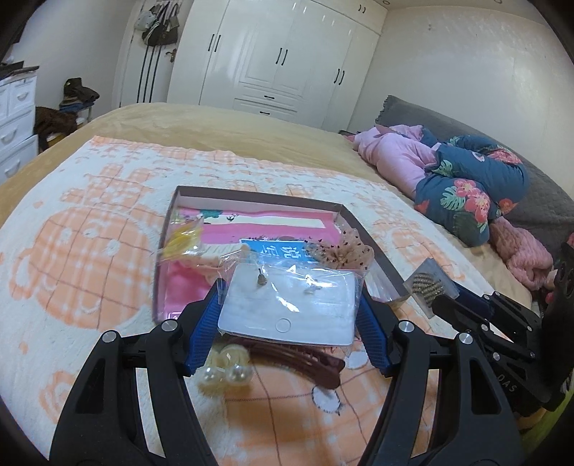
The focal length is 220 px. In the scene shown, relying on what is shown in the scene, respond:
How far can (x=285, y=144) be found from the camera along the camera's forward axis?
2.916 ft

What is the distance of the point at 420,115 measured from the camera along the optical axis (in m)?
1.523

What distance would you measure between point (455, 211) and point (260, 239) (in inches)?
26.96

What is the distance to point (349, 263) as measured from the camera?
275 mm

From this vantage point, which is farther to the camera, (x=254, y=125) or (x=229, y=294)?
(x=254, y=125)

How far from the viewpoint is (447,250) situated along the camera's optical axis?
498mm

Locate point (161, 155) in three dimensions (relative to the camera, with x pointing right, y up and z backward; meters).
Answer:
(-0.304, 0.177, -0.457)

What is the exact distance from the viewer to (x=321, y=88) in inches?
93.49

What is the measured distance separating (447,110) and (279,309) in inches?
89.02

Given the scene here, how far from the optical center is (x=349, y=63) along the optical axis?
7.290ft

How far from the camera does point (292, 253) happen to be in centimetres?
31.2

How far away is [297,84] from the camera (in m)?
2.274

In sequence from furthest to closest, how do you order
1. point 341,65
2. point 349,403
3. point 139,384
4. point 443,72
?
point 341,65 → point 443,72 → point 349,403 → point 139,384

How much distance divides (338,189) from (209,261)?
1.525ft

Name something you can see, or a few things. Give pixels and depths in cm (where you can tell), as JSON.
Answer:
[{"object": "tray", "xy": [373, 247]}, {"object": "earring card", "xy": [287, 305], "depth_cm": 9.9}]

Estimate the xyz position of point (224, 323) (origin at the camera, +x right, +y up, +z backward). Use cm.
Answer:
(-2.9, -4.5, -9.5)

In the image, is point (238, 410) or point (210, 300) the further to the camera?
point (238, 410)

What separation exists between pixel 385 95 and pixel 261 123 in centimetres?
190.3
